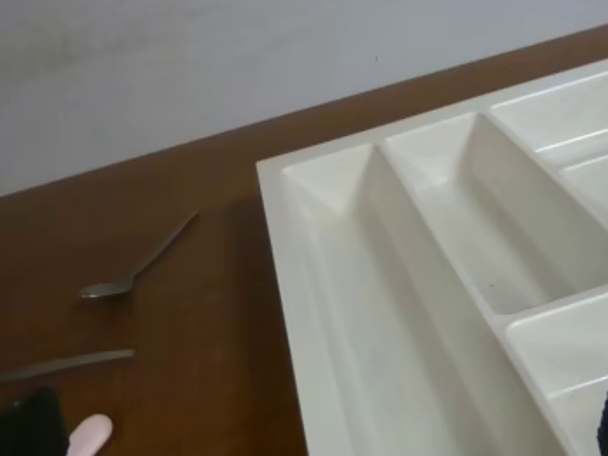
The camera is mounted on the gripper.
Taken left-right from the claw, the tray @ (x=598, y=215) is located 137 millimetres to the right.
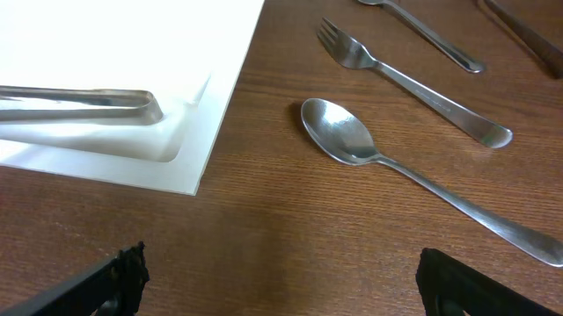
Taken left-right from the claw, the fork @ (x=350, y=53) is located 66 millimetres to the right.
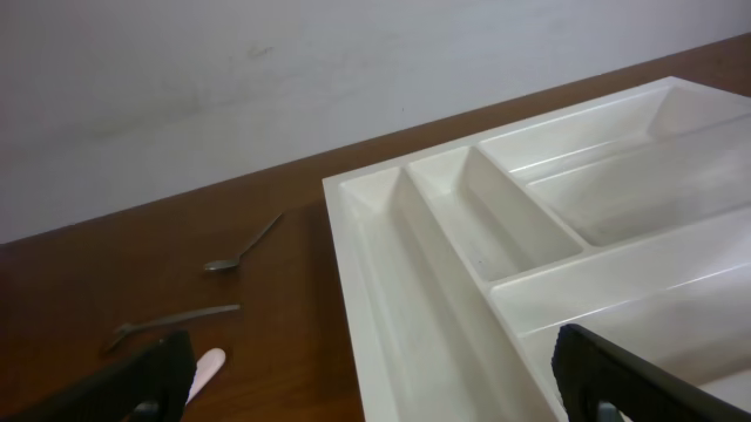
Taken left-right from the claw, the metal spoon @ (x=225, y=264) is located 168 millimetres to the left.
